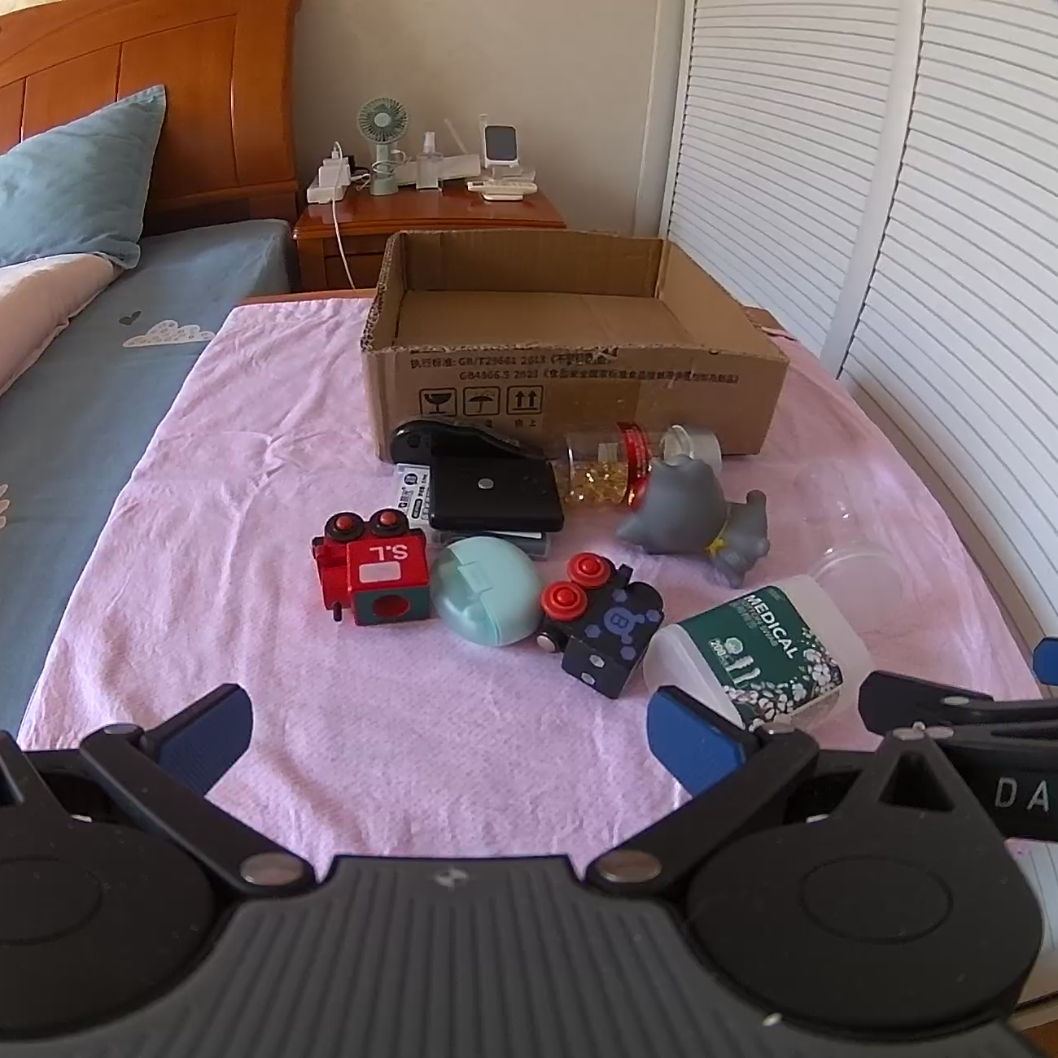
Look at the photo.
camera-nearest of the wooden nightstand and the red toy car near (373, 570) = red toy car
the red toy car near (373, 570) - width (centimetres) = 5
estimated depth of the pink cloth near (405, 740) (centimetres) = 24
